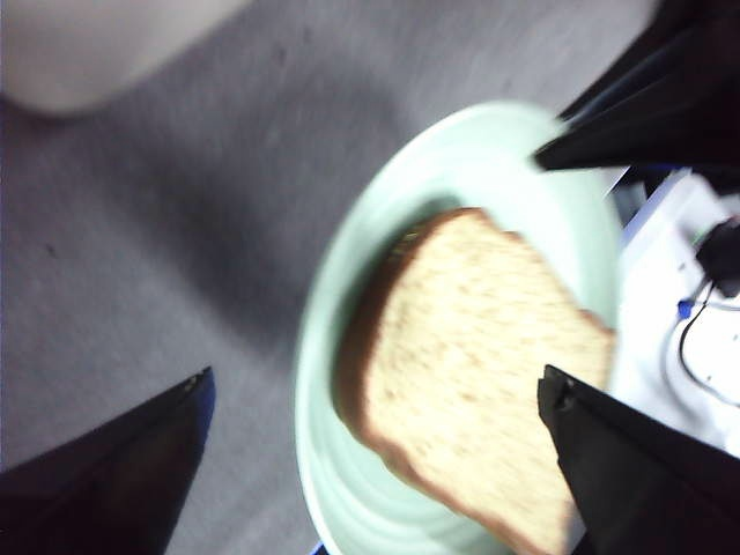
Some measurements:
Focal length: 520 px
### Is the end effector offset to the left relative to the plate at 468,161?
yes

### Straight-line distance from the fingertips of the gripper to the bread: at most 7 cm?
no

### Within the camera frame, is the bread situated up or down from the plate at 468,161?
down

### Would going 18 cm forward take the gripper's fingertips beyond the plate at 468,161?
yes

